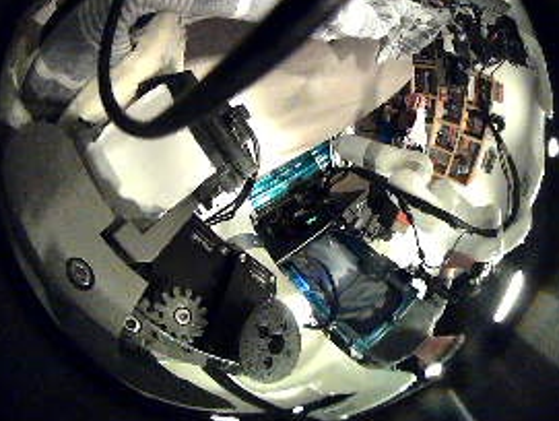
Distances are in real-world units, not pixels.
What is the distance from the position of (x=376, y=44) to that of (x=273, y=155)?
478mm

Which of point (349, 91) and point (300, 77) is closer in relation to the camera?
point (300, 77)

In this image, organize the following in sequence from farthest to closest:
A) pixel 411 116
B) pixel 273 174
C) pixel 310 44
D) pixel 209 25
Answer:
pixel 411 116
pixel 273 174
pixel 310 44
pixel 209 25

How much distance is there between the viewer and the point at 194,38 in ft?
0.33

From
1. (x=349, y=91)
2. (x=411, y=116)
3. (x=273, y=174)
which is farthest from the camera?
(x=411, y=116)

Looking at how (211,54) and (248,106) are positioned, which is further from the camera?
(248,106)

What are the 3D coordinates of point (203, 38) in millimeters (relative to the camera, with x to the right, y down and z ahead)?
(-109, -215, 105)

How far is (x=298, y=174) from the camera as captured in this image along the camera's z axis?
0.50m

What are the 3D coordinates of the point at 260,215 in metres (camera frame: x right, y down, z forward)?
(-0.059, 0.018, 0.519)

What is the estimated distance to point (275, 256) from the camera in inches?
18.47

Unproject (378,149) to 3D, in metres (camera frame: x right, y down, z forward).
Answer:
(0.294, -0.153, 0.387)

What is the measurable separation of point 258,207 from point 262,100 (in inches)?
13.05

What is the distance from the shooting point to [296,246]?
46.0 centimetres

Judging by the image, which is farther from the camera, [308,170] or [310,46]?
[308,170]

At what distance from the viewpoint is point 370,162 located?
415 mm

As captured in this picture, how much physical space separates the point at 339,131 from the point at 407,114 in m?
1.52

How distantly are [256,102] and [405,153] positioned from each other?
405 mm

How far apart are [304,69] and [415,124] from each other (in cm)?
160.8

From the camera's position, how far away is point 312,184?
559mm

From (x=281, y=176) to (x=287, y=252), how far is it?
8.71 inches

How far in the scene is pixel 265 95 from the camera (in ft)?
0.69

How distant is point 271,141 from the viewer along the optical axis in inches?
10.77

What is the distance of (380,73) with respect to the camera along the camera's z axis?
0.31 m
